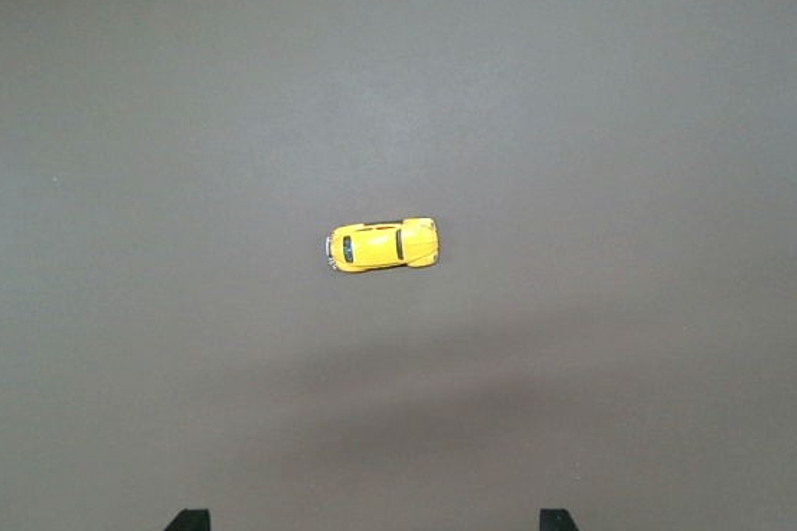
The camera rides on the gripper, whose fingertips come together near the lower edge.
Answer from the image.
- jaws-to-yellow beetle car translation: 3.9 centimeters left, 8.7 centimeters up and 37.9 centimeters forward
